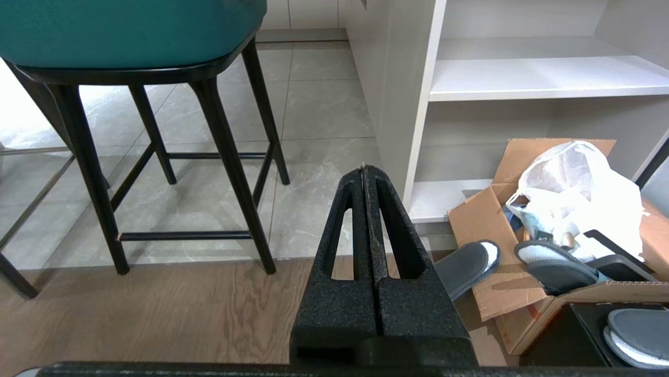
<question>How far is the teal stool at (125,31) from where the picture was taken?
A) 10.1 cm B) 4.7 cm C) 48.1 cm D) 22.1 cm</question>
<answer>C</answer>
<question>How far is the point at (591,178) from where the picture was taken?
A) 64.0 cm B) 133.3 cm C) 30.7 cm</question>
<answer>A</answer>
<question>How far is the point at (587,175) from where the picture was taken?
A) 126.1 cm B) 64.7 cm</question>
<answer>B</answer>
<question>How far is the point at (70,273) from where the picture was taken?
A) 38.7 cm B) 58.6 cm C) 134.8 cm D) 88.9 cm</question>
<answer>D</answer>
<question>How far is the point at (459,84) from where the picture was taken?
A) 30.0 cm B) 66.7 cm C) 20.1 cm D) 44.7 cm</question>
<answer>B</answer>
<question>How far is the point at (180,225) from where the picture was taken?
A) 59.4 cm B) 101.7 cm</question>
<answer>B</answer>
